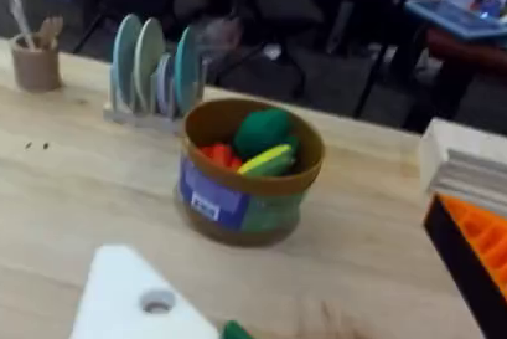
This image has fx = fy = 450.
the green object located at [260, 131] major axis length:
6.4cm
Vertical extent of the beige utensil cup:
5.4cm
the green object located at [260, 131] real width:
4.1cm
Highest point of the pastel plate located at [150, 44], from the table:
11.6cm
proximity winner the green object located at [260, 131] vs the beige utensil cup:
the green object
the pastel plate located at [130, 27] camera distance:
54.0cm
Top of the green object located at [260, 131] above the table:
10.8cm
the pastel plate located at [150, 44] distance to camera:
55.2cm
